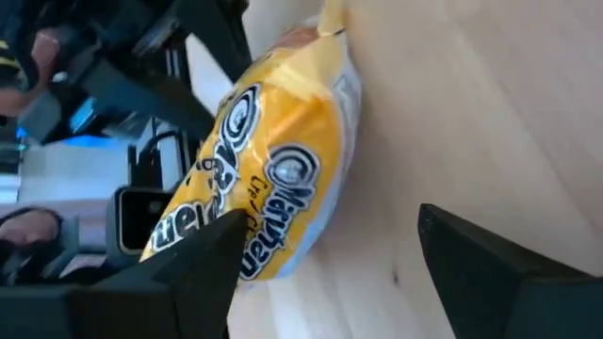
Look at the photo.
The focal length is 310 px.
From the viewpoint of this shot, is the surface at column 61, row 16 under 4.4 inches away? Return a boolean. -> false
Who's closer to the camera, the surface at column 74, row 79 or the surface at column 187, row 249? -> surface at column 187, row 249
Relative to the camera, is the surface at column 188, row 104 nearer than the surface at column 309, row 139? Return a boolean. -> false
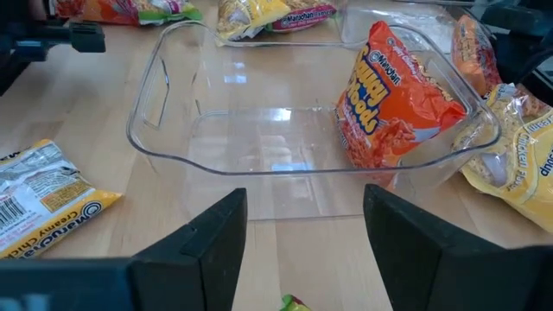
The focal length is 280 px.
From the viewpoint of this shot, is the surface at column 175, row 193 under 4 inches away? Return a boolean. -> false
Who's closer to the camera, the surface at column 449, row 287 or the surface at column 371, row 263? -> surface at column 449, row 287
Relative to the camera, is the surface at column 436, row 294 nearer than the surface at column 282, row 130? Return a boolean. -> true
